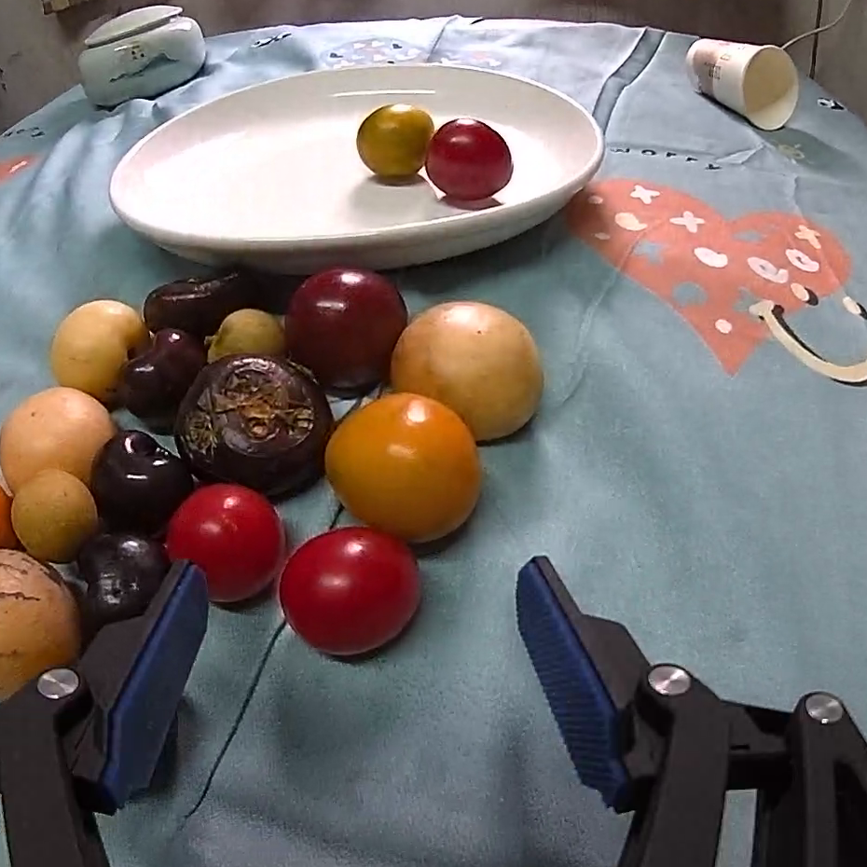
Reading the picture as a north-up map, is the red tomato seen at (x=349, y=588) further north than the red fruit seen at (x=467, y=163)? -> No
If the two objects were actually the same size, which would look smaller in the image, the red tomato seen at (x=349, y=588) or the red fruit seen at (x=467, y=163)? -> The red fruit
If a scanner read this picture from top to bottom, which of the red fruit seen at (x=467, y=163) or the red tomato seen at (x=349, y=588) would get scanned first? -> The red fruit
